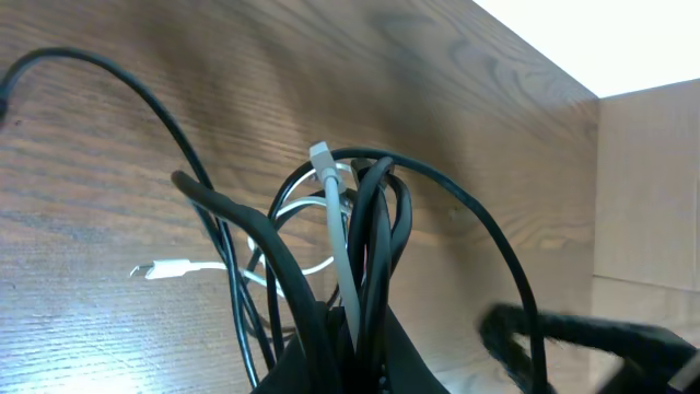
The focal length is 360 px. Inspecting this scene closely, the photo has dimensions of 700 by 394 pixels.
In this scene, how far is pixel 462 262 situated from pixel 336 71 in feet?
0.986

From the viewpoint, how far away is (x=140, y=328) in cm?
24.9

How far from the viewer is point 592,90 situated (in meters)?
0.783

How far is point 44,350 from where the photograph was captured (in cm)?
21.7

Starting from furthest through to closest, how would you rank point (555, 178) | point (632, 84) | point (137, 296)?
1. point (632, 84)
2. point (555, 178)
3. point (137, 296)

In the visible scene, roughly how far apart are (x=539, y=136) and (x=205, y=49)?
1.884ft

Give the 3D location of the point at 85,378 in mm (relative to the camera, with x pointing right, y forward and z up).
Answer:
(-175, 230, -118)

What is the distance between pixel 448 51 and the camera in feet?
1.542

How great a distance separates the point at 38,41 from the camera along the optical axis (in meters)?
0.216

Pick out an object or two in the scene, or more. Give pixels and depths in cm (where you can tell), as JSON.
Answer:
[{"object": "cables", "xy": [350, 252]}, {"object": "small white plug", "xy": [159, 269], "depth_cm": 25.7}]

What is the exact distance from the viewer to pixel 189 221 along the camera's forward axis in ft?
0.886

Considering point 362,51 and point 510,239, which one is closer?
point 362,51

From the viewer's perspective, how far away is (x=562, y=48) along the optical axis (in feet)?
2.039

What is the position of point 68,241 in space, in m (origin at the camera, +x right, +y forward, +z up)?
(-0.182, 0.225, -0.028)

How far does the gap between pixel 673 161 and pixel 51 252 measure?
97.1 centimetres

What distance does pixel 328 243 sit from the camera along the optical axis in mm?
348

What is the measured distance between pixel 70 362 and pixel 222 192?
0.482ft

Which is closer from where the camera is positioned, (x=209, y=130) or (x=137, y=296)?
(x=137, y=296)
